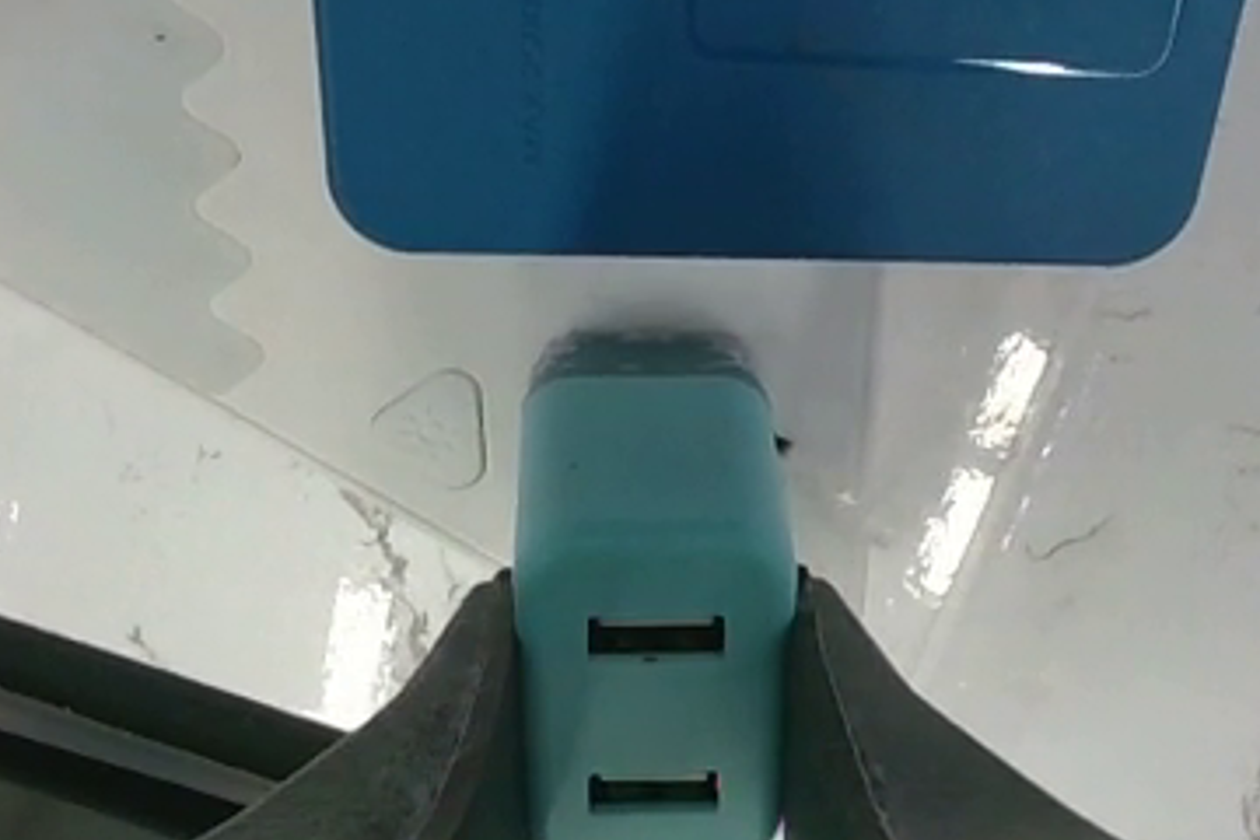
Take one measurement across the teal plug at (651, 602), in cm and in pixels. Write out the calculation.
Physical span: about 2.5 cm
Endpoints: (519, 602), (792, 602)
Span in the image = 792 - 519 = 273 px
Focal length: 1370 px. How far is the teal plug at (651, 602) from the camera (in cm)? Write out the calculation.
Distance = focal length * physical span / span in the image = 1370 * 2.5 / 273 = 12.5 cm
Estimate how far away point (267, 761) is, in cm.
24.8
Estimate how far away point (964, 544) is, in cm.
20.4
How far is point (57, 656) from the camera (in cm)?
24.5
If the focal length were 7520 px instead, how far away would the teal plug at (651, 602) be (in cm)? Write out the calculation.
Distance = focal length * physical span / span in the image = 7520 * 2.5 / 273 = 68.9 cm
